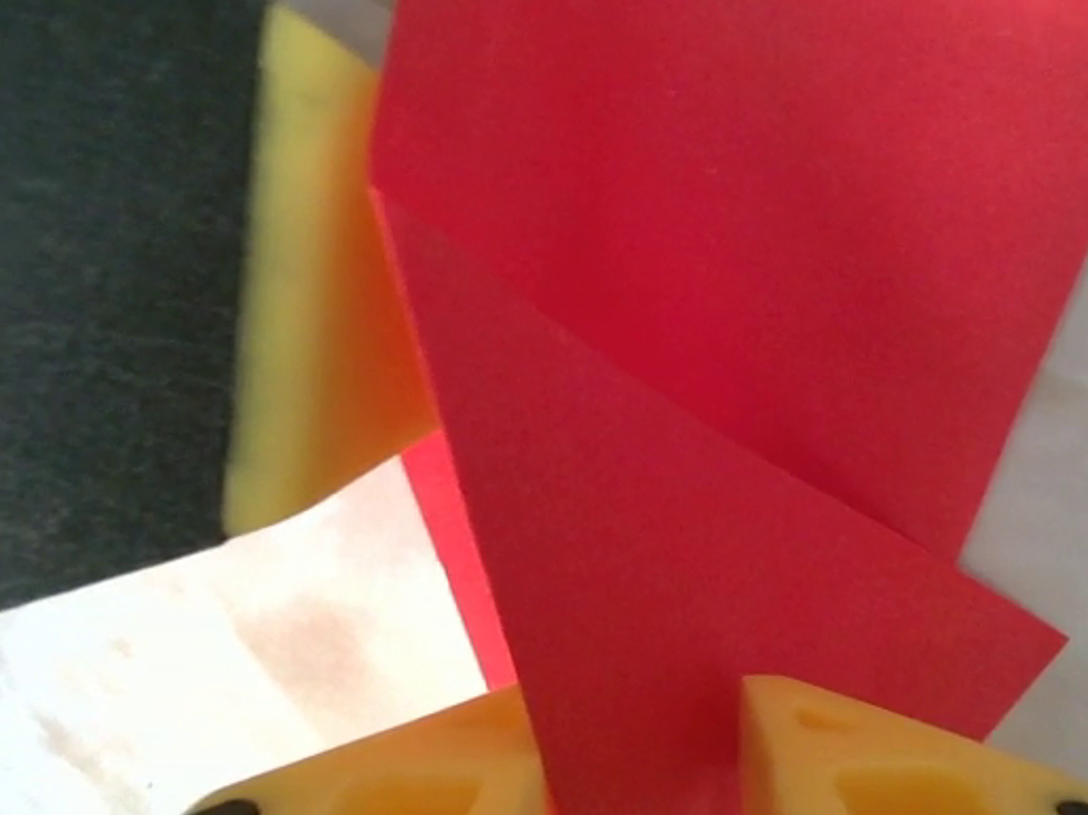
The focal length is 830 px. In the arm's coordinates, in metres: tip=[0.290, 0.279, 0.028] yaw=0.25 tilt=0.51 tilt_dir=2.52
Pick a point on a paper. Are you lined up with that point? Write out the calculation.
Paper: pixel (677, 585)
Where the gripper would land: (661, 715)
Gap right in the image ≈ 0.006 m
Gap up in the image ≈ 0.019 m
Image right, in the arm's axes = (cos(yaw), sin(yaw)) = (cos(0.25), sin(0.25)) = (0.969, 0.247)
Image up, in the arm's axes = (-sin(yaw), cos(yaw)) = (-0.247, 0.969)
Move = gap right * image right + gap up * image up = 0.006 * (0.969, 0.247) + 0.019 * (-0.247, 0.969) = (0.001, 0.020) m
New position = tip + move = (0.290, 0.279) + (0.001, 0.020) = (0.291, 0.299) m
Distance to move = sqrt(0.001^2 + 0.020^2) = 0.02002 m
Lined up (within 0.02 m)? 0.02002 >= 0.02, so no
